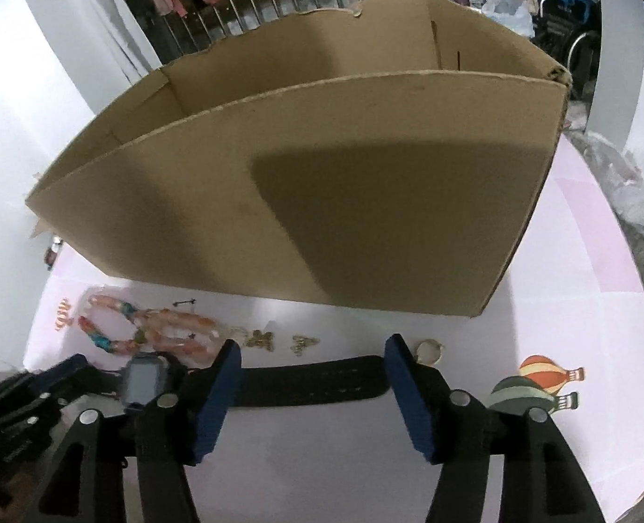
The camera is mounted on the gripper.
The camera's distance to the surface at <95, 285> comes out to 0.22 m.
For the surface at <397, 59> versus the surface at <398, 210>, the deeper object is the surface at <397, 59>.
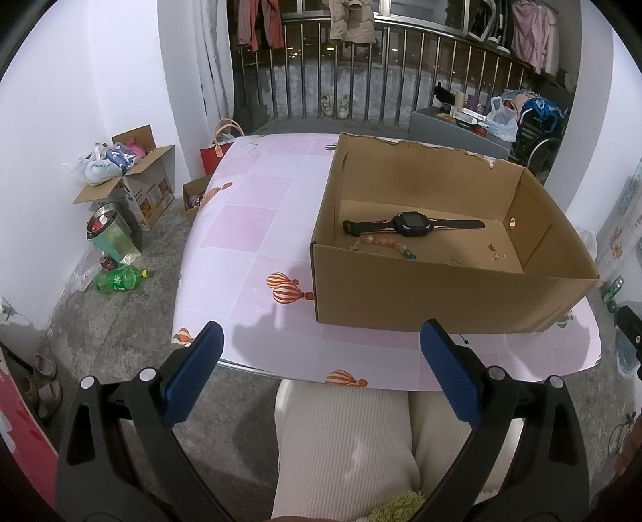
The camera's distance to the surface at <353, 123> comes out to 2.01 m.
For the surface at <281, 193> versus the surface at <396, 295>, the deeper object is the surface at <281, 193>.
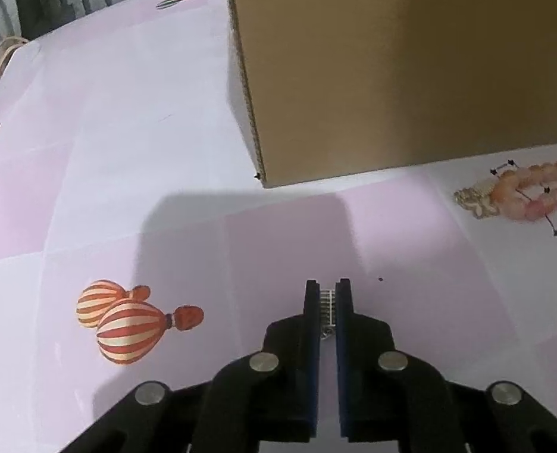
The camera's distance to the surface at <397, 333> comes out to 0.12 m.
For the surface at <284, 21> versus the surface at <425, 169>, the deeper object is the surface at <425, 169>.
